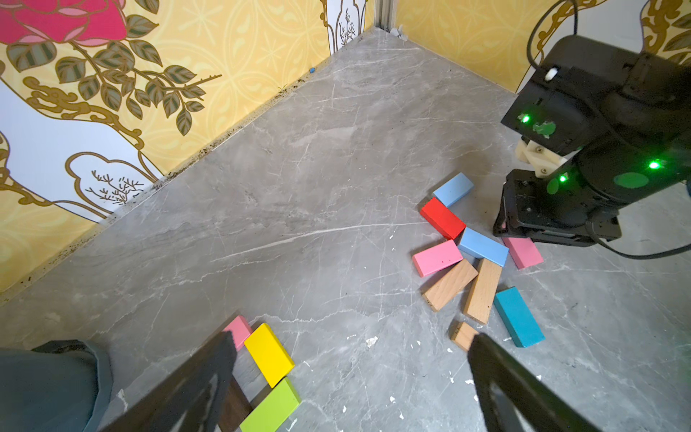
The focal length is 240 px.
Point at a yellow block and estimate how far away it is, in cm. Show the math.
Location: (267, 353)
Opposite edges: (256, 363), (282, 346)
Size in the image = √((282 − 256)² + (363 − 346)²) = 31 px
Actual size ≈ 3.5 cm
Depth = focal length × actual size ÷ size in the image = 240 × 3.5 ÷ 31 = 27.1 cm
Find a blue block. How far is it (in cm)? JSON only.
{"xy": [482, 247], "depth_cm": 32.8}
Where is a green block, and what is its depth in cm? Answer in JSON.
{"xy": [272, 408], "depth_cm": 26.3}
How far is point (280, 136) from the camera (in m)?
0.450
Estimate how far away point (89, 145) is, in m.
0.339
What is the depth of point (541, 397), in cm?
6.3
